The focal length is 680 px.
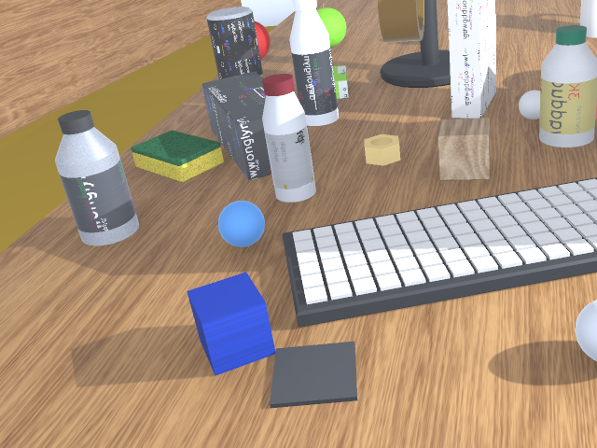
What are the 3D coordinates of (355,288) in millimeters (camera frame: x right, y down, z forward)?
(44, 49, 517)

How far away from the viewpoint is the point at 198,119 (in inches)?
38.86

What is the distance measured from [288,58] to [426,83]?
340mm

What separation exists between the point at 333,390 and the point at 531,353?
13.5 centimetres

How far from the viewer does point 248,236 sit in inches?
24.14

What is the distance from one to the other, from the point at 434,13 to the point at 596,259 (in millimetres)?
572

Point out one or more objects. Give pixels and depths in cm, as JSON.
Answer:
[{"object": "can", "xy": [234, 41], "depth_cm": 107.9}, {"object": "bottle", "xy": [312, 64], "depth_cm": 85.3}, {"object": "ball", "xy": [241, 223], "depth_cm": 60.8}]

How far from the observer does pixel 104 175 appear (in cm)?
65.2

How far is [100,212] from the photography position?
2.174 ft

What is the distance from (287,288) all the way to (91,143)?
0.785 feet

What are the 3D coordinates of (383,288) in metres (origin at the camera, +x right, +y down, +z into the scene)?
(0.065, 0.049, 0.514)

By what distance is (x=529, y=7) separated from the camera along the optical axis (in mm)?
1313

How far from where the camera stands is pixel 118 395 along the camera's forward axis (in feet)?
1.56

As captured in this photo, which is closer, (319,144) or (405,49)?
(319,144)

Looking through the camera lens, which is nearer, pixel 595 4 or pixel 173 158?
pixel 173 158

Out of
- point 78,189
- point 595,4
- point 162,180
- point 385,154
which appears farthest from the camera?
point 595,4

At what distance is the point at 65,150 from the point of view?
643 millimetres

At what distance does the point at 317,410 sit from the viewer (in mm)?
434
